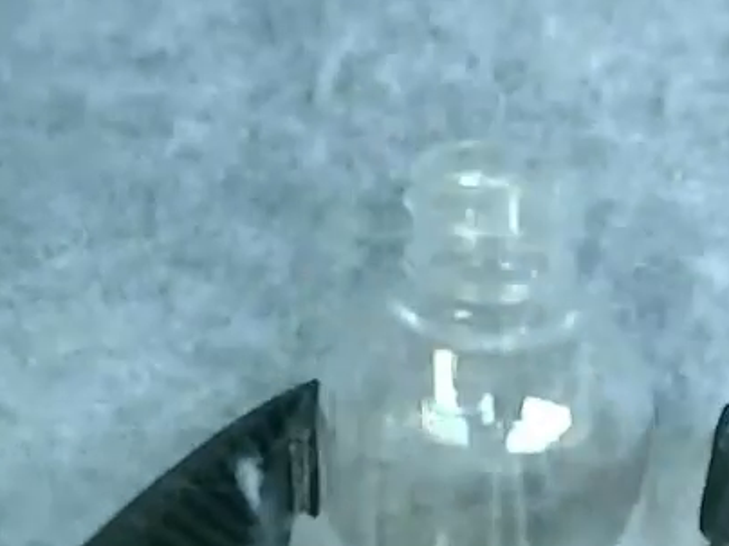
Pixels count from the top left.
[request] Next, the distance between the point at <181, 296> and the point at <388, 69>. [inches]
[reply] 1.8 inches
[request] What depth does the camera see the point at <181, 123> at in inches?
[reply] 4.3 inches
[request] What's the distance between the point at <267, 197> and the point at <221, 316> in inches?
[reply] 0.8 inches
